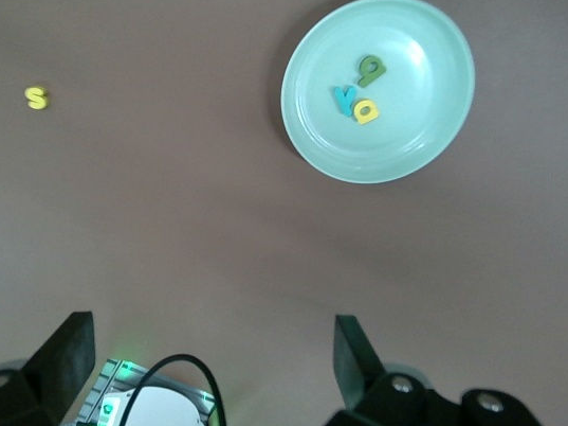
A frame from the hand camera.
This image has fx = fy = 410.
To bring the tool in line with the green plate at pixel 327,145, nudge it right.
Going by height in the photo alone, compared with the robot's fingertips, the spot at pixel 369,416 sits lower.
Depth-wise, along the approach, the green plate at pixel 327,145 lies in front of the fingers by 0.314 meters.
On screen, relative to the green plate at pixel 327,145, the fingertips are lower.
